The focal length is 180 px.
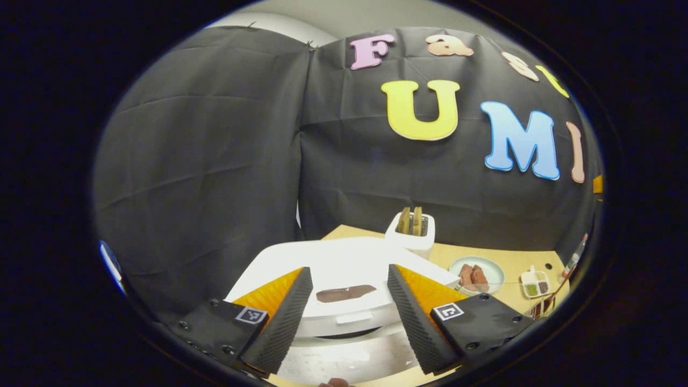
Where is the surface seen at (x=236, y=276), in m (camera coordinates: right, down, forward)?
(-0.612, 0.507, 0.720)

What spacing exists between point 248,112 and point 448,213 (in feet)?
3.54

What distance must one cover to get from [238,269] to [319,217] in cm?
60.8

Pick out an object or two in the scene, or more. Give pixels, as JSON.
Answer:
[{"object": "rice cooker", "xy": [344, 273]}, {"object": "table", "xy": [516, 261]}]

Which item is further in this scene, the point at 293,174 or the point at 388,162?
the point at 293,174

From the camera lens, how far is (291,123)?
87.3 centimetres

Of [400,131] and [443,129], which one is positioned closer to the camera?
[443,129]

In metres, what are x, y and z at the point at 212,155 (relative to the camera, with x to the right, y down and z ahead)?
(-0.596, -0.209, 0.580)

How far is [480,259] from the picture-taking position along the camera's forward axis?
475mm

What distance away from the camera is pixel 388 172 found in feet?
2.41

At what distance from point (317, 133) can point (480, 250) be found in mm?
1076

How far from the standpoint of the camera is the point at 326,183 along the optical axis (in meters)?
0.94

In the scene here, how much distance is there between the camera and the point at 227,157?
64.0cm

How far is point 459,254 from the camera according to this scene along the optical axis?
0.58 meters

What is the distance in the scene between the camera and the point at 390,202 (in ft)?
2.53

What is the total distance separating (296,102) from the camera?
85.7cm

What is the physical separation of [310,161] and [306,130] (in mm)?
218

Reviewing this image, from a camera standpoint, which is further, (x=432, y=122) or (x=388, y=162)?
(x=388, y=162)
